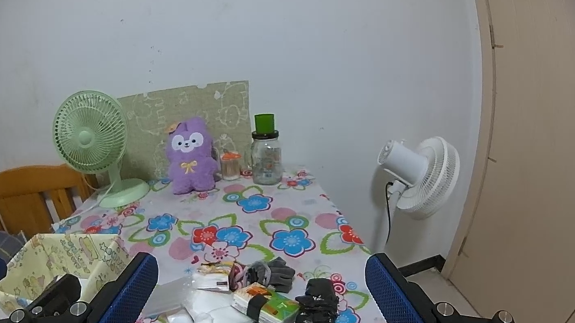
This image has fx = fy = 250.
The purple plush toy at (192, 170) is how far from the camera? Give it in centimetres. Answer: approx. 65.0 centimetres
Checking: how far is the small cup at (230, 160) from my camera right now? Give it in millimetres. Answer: approx. 702 millimetres
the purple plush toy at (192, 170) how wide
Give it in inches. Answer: approx. 4.9 inches
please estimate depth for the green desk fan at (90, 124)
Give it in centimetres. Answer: approx. 48.5 centimetres
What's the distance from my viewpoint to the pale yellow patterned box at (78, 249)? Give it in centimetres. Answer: approx. 30.9 centimetres
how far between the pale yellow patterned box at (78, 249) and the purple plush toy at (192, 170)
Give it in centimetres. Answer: approx. 38.3 centimetres
